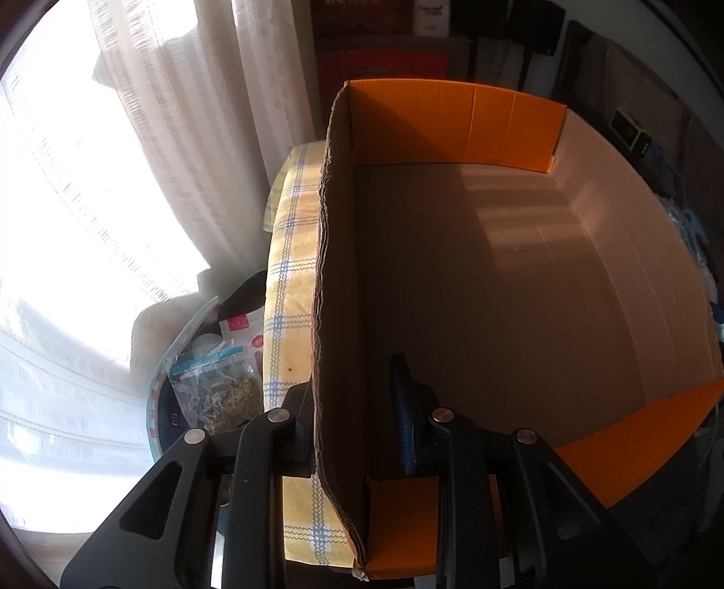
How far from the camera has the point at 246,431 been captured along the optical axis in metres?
0.068

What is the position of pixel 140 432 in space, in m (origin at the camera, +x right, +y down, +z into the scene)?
(-0.325, 0.205, 0.281)

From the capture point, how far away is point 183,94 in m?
0.191

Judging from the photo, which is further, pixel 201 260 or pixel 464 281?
pixel 201 260

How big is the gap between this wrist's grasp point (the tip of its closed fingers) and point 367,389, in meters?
0.037

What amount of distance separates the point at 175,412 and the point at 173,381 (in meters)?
0.056

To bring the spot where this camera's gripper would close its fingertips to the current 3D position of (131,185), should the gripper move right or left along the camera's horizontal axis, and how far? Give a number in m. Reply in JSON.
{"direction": "left", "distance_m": 0.259}

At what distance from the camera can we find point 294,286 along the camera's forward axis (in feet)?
0.706

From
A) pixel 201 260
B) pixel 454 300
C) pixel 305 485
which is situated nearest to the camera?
pixel 305 485

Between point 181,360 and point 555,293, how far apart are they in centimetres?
48.4

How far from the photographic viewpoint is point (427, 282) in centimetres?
19.5

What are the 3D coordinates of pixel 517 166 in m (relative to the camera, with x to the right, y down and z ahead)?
(0.179, -0.145, 0.258)

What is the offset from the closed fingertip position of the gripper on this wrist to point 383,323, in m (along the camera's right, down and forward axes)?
(0.016, -0.016, 0.051)

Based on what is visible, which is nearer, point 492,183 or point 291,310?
point 291,310

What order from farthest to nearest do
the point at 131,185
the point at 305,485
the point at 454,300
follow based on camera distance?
the point at 131,185 → the point at 454,300 → the point at 305,485

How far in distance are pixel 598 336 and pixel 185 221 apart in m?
0.492

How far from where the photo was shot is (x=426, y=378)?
0.164 meters

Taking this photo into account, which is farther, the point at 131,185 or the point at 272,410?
the point at 131,185

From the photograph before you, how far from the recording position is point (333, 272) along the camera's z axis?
10.6cm

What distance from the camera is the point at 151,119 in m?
0.189

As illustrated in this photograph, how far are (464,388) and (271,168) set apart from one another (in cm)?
40.3

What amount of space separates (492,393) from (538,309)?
77 mm

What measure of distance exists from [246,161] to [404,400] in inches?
15.93

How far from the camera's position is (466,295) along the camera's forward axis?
0.189 meters

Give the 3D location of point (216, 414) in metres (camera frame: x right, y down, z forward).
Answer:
(-0.217, 0.183, 0.356)

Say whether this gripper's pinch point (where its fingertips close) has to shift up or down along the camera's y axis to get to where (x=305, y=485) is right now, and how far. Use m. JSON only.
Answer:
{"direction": "down", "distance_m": 0.074}

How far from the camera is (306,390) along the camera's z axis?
0.088 m
